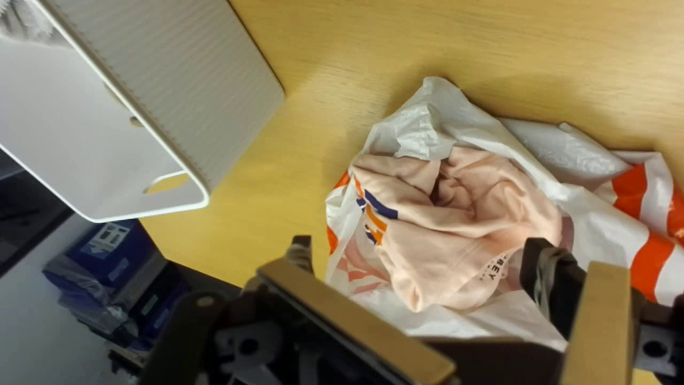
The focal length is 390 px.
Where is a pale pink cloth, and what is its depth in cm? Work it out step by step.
Position in the image: (471, 206)
Edge pixels: (452, 149), (465, 308)
Span in the image = √((465 - 452)² + (308 - 149)²) = 160 px
Physical span ≈ 14.8 cm
Depth = focal length · physical span / span in the image = 390 · 14.8 / 160 = 36.1 cm
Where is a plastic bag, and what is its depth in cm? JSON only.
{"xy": [438, 122], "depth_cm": 34.6}
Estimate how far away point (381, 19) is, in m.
0.339
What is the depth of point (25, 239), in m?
3.824
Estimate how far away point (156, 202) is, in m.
0.442
